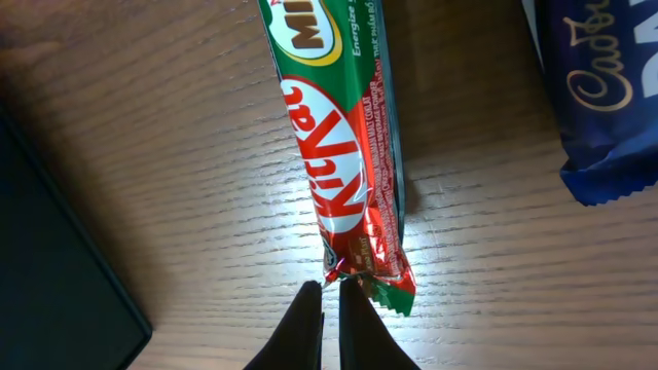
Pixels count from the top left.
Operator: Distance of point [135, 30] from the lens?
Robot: Roughly 0.111 m from the viewpoint.
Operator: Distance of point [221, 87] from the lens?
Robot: Roughly 0.111 m from the viewpoint.
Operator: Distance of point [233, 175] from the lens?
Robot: Roughly 0.125 m from the viewpoint.
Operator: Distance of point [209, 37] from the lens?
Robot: Roughly 0.105 m from the viewpoint.
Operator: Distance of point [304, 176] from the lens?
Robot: Roughly 0.118 m from the viewpoint.
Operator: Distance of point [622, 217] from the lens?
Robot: Roughly 0.096 m from the viewpoint.
